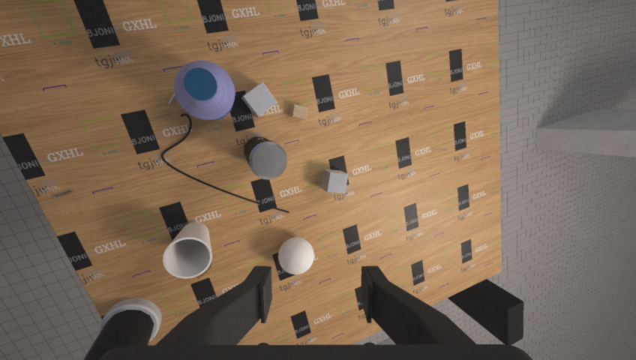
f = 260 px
Question: Gripper fingertips — closer to the ball located at (295, 256) or the bottle located at (204, 90)? Answer in a sentence.
Answer: That would be the bottle.

Question: What's the spacing between the jaw tips and the block located at (298, 112)? Give it in cm. A rough figure will do. Tell me briefly.
Answer: Looks like 37 cm.

Question: How far is the fingertip position from the cup located at (189, 252)? Give it in cm. A rough figure will do. Answer in a sentence.
Answer: I estimate 38 cm.

Question: I'm teleoperating. How do I nudge the gripper in its own frame to get to the can located at (265, 157)? Give it in cm. A rough figure will do. Answer in a sentence.
Answer: Shift 7 cm left, 6 cm up and 21 cm forward.

